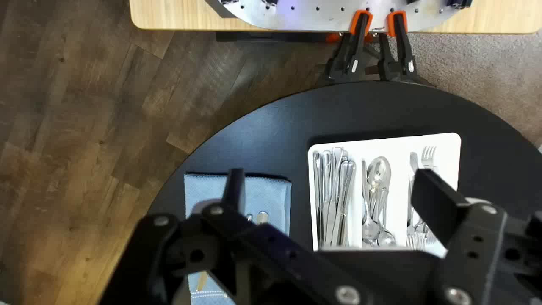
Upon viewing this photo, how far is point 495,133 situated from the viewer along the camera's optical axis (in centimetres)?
61.6

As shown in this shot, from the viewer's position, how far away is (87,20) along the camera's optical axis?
1.319m

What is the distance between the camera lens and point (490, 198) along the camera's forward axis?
2.141 ft

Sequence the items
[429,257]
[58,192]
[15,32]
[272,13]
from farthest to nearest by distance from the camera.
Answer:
[58,192] → [15,32] → [272,13] → [429,257]

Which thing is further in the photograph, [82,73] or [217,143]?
[82,73]

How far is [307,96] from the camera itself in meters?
0.602

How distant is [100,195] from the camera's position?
152.9cm

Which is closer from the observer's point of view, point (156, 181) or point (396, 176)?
point (396, 176)

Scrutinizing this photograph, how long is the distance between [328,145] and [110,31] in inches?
46.97

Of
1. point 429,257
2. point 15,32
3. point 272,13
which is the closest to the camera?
point 429,257

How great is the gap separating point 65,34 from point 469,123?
1.529 metres

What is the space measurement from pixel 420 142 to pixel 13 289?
2063 millimetres

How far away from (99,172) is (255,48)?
0.946m

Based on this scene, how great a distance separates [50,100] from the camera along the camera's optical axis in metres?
1.401

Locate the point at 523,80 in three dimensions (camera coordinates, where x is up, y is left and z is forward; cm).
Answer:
(29.5, -102.0, 126.7)

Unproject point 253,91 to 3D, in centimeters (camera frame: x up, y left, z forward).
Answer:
(27.8, 8.7, 140.4)

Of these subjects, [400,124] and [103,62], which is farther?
[103,62]

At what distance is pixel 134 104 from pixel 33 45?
47.5 cm

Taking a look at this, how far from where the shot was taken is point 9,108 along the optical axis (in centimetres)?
140.8

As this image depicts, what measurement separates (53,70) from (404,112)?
4.819 ft

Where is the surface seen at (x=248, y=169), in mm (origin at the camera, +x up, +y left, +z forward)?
(-34, 49, 633)

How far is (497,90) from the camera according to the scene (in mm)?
1279

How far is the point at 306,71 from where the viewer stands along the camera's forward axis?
137.3cm
